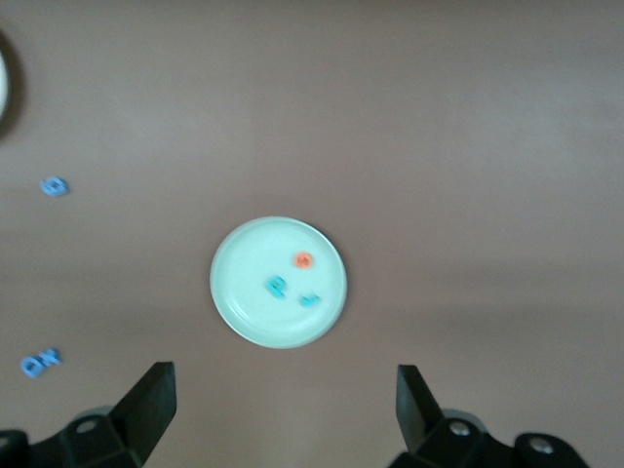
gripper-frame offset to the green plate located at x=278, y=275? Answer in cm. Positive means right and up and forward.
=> (-4.0, -4.9, 41.0)
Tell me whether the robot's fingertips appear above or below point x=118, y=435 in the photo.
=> above
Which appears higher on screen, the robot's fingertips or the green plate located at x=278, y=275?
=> the green plate located at x=278, y=275
